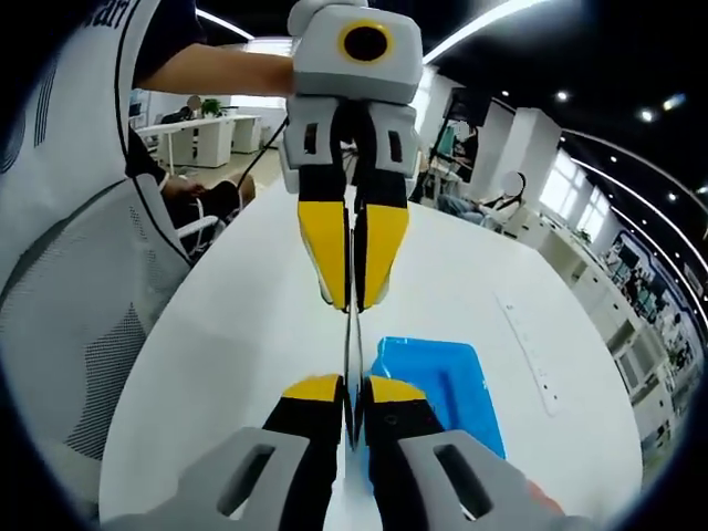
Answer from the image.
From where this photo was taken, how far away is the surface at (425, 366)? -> 26.1 cm
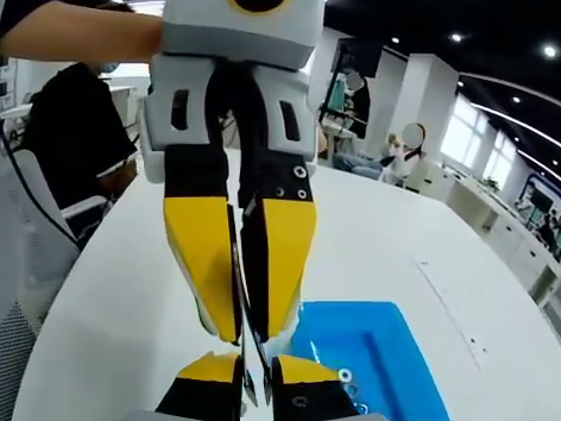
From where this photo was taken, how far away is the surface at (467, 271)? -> 49.3 cm
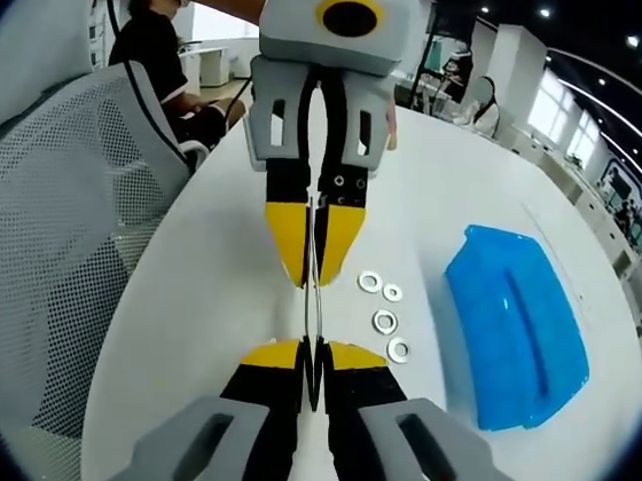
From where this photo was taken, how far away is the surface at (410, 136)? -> 45.9 cm
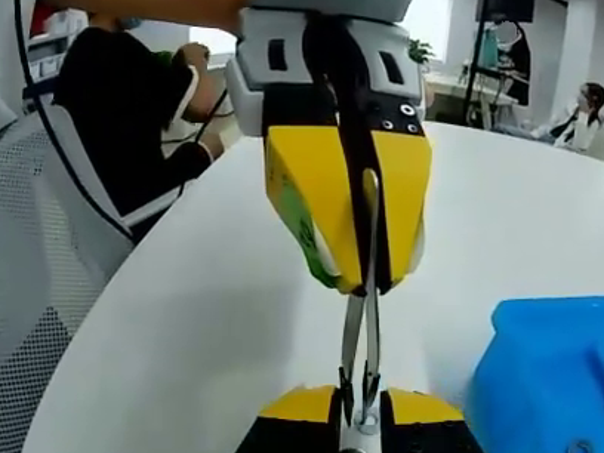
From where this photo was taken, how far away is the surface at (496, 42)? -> 134.1 cm
